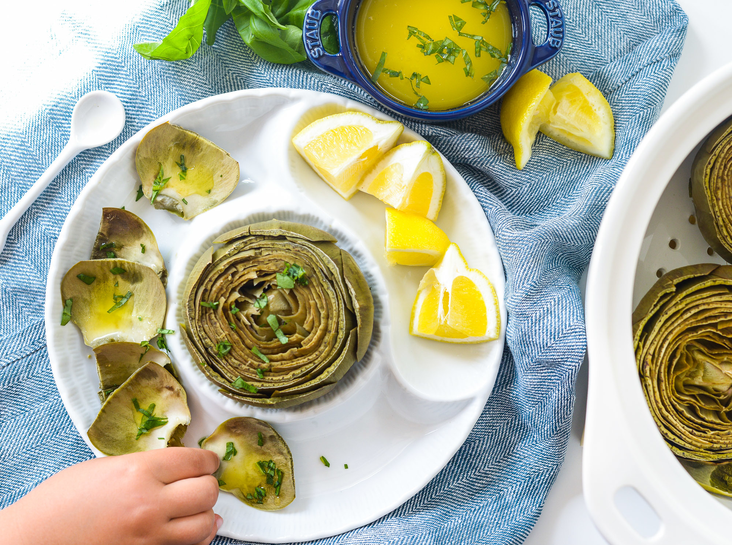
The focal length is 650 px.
[INFO] the rippled white dish depth (from camera): 367 millimetres.
[INFO] the steamed artichoke near (276, 314) z distance from camera: 326 millimetres.
[INFO] point (620, 227) observed depth: 296 millimetres.
[INFO] the rippled white dish near (374, 392) to point (708, 212) dist: 197 millimetres.
[INFO] the lemon wedge near (346, 147) camera depth: 348 millimetres.
[INFO] depth of point (284, 52): 361 millimetres.
[INFO] measured depth of point (153, 362): 349 millimetres.
